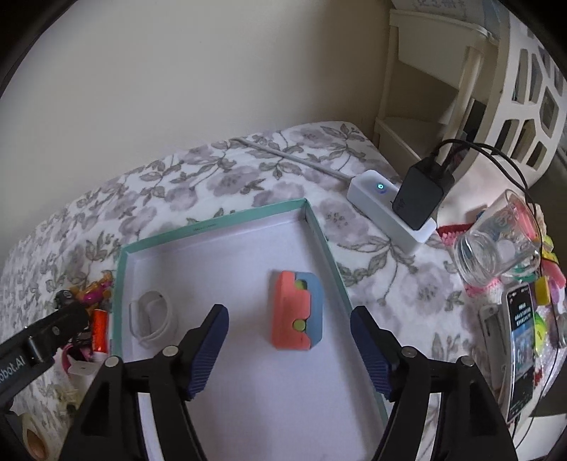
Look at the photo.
What's the 3D distance the white power strip @ column 390, row 209 to the orange-and-blue block toy @ column 298, row 310? I need it in inches. A rough figure will do. Answer in a sentence.
The distance of the white power strip @ column 390, row 209 from the orange-and-blue block toy @ column 298, row 310 is about 6 in.

how far pixel column 422, row 144 from the black charger @ column 422, row 193
I need it in inches. A rough figure will do. Answer in a sentence.
As the crow flies, pixel column 422, row 144 to the black charger @ column 422, row 193 is 17 in.

The white smartwatch @ column 152, row 319 closer than 20 in to the lens? (yes/no)
Yes.

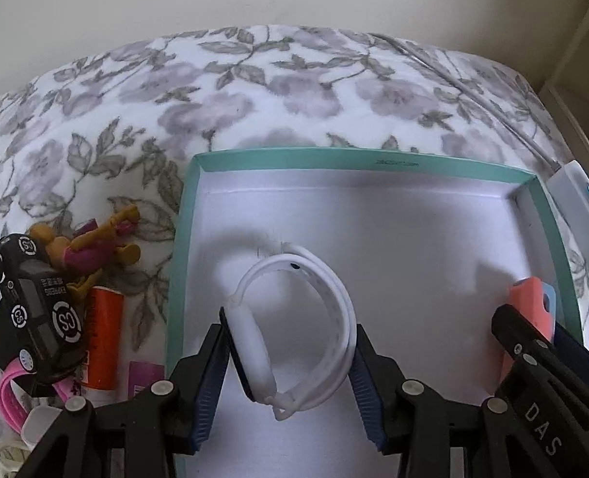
What's the 3D distance the teal tray @ column 181, row 262 to pixel column 347, row 419? I need it in inches. A rough figure will do. Answer in a sentence.
The distance of the teal tray @ column 181, row 262 from pixel column 347, row 419 is about 4 in.

how far pixel column 420, row 200 from pixel column 299, row 361
I need it in inches. A rough figure will do. Answer in a sentence.
As the crow flies, pixel column 420, row 200 to pixel column 299, row 361 is 5 in.

The teal tray @ column 181, row 262 closer than 10 in to the lens? (yes/no)
Yes.

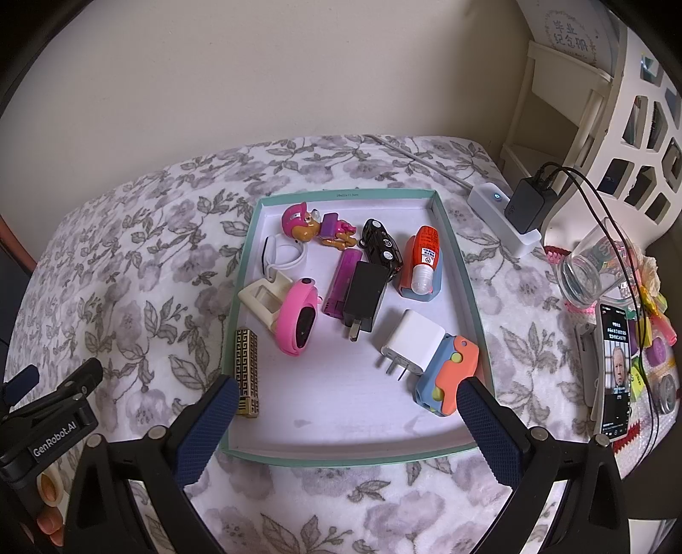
What's the 3D distance the black charger @ column 365, row 296 to the gold-patterned bar @ column 247, row 371? I need it in inches. A rough figure will do. Answer in a sentence.
The distance of the black charger @ column 365, row 296 from the gold-patterned bar @ column 247, row 371 is about 5 in.

how far the black adapter @ column 527, row 205 from the pink dog toy @ column 299, row 224
I need it in inches. A rough figure will do. Answer in a sentence.
As the crow flies, the black adapter @ column 527, row 205 to the pink dog toy @ column 299, row 224 is 10 in.

The purple lighter @ column 341, row 281 closer than 6.8 in to the lens? (yes/no)
No.

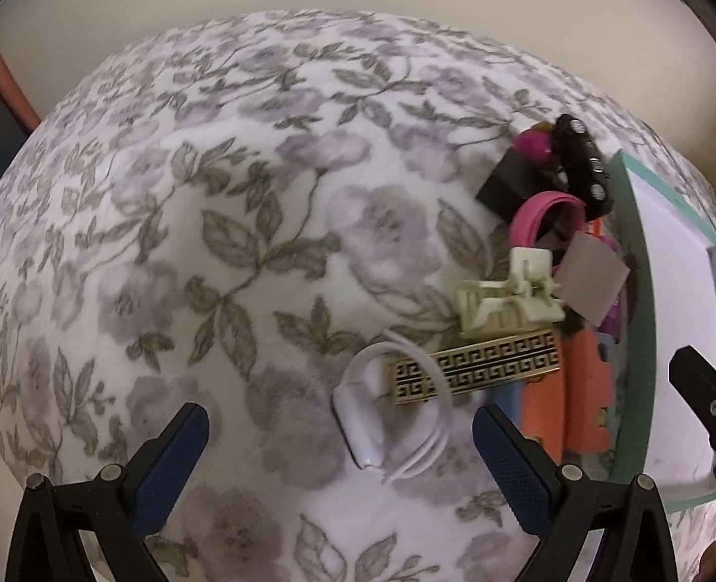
What's the 3D distance pixel column 341, row 162 to the gold patterned bar @ column 478, row 367? I need it in inches. A rough figure will do. Answer in a sentence.
The distance of pixel column 341, row 162 from the gold patterned bar @ column 478, row 367 is about 6 in.

how far pixel column 390, row 358 from pixel column 118, row 335
I need it in inches. A rough figure will do. Answer in a sentence.
As the crow flies, pixel column 390, row 358 to pixel column 118, row 335 is 7 in.

Pixel column 118, row 335 closer than 11 in to the lens? (yes/no)
Yes.

